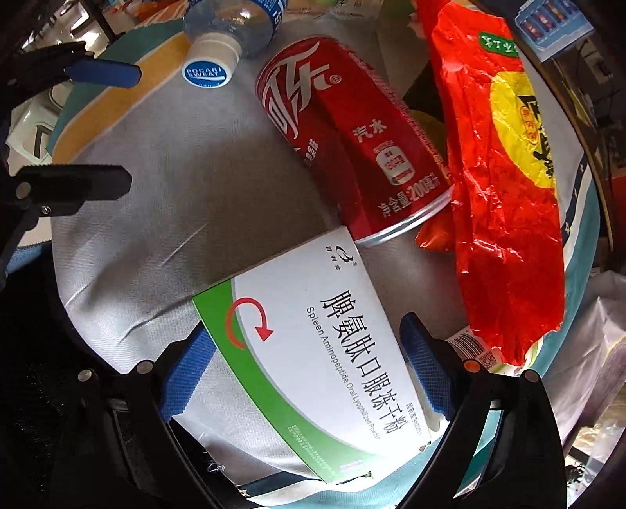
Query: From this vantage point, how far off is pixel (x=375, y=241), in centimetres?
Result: 9.7 cm
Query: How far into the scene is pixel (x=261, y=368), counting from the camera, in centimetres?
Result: 9.3 cm
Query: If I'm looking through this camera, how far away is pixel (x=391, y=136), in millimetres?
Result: 76 mm
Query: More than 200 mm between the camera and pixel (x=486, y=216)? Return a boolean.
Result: False
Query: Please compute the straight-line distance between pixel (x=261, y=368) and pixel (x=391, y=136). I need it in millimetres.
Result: 105 mm
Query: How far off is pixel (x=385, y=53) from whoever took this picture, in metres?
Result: 0.136 m
